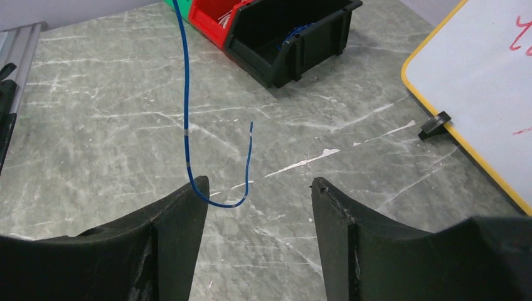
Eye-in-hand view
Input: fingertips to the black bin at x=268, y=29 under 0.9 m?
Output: yes
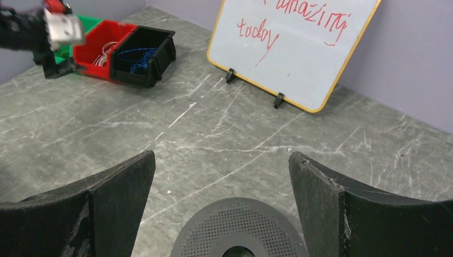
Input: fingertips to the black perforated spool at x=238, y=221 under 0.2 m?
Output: no
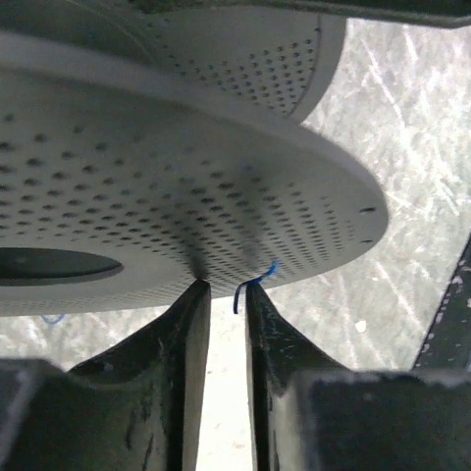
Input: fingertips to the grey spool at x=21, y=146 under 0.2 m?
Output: yes
